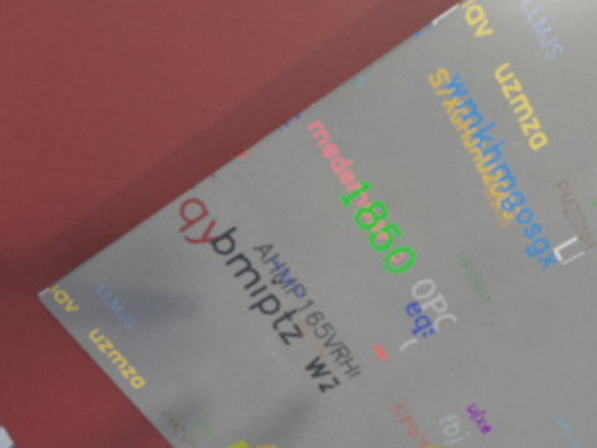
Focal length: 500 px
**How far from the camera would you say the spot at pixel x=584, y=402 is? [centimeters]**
Close to 16.8 centimeters.

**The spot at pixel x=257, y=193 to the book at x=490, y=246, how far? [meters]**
The distance is about 0.075 meters.

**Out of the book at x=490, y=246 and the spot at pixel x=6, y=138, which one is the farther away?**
the spot at pixel x=6, y=138

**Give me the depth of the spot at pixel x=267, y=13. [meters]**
About 0.168 meters.

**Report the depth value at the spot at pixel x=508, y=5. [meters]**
It's about 0.139 meters away.

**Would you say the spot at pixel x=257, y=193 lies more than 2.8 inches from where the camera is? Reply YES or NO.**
YES

